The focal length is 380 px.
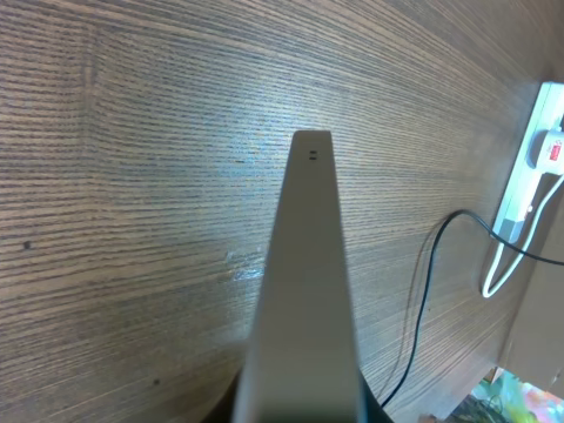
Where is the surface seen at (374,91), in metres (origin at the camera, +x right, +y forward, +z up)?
(0.057, 0.230, 0.074)

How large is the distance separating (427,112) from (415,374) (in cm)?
33.1

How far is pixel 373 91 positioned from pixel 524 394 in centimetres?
280.0

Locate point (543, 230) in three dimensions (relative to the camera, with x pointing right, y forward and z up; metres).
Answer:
(0.519, 0.724, -0.038)

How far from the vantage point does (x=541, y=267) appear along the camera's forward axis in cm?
78.9

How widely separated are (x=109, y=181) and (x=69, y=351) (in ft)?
0.229

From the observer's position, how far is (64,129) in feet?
0.421

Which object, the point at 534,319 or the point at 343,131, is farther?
the point at 534,319

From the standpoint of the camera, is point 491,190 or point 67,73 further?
point 491,190

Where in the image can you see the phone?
(302, 270)

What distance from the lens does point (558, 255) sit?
2.493 ft

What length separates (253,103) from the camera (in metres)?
0.175

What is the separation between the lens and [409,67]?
0.810ft

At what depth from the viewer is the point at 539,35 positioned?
390 mm

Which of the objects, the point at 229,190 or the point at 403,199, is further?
the point at 403,199

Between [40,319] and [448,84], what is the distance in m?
0.296

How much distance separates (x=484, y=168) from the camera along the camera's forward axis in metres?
0.396

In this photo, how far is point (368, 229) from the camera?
27.5cm
